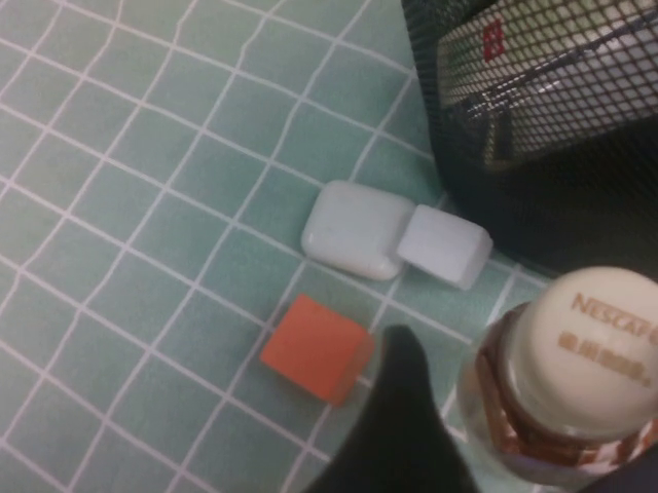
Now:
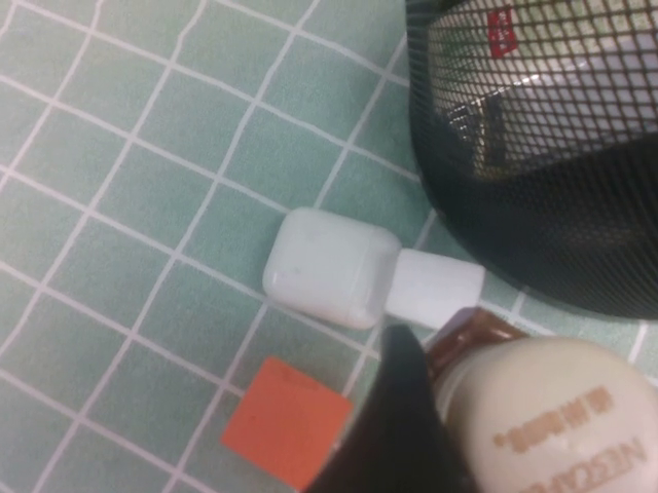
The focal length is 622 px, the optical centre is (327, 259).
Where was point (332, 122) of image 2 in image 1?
[365, 114]
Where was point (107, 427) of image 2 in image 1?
[172, 359]
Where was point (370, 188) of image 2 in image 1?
[395, 167]
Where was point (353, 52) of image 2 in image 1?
[385, 57]
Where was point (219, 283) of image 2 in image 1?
[267, 245]
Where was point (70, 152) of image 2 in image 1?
[153, 141]
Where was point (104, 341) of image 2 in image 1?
[173, 290]
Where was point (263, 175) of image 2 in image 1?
[306, 157]
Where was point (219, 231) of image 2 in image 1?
[269, 203]
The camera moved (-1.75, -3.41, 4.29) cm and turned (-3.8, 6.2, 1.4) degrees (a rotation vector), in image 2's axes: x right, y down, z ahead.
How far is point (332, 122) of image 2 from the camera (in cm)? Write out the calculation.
Match in image 1: (365, 114)
Lens distortion: small
Without the rotation = (365, 114) rotated by (3.8, -6.2, -1.4) degrees = (294, 70)
Parallax in y = 70 - 122 = -52 px
Pixels from centre = 70 - 259 = -189 px
Depth = (focal length * move down - pixels from centre * move ahead) / parallax = (622 * (-3.41) - (-189) * 4.29) / (-52) = (-2121.02 - (-810.81)) / (-52) = -1310.21 / (-52) = 25.2 cm
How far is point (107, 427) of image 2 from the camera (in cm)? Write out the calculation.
Match in image 1: (172, 359)
Lens distortion: small
Without the rotation = (172, 359) rotated by (3.8, -6.2, -1.4) degrees = (102, 324)
Parallax in y = 324 - 427 = -103 px
Pixels from centre = 324 - 259 = 65 px
Depth = (focal length * move down - pixels from centre * move ahead) / parallax = (622 * (-3.41) - 65 * 4.29) / (-103) = (-2121.02 - 278.85) / (-103) = -2399.87 / (-103) = 23.3 cm
